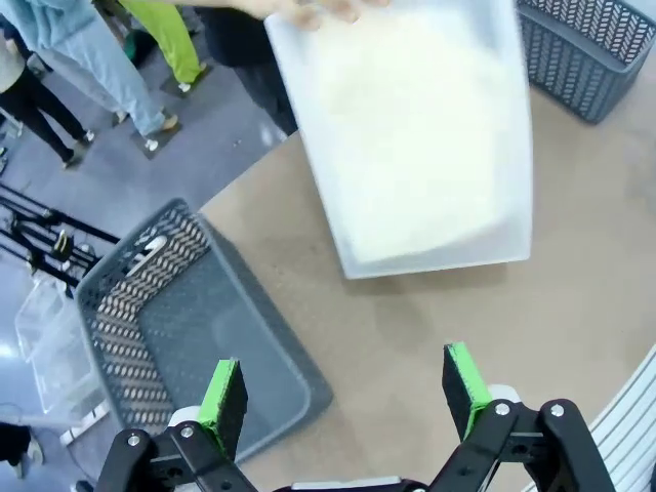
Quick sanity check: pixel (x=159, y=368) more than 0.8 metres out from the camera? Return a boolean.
False

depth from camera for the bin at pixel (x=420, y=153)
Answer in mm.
313 millimetres

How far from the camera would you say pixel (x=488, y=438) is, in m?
0.079 metres

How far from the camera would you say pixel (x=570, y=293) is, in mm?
381 millimetres

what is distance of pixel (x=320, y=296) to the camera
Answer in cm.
47.0 centimetres

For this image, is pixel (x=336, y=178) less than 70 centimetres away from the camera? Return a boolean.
True

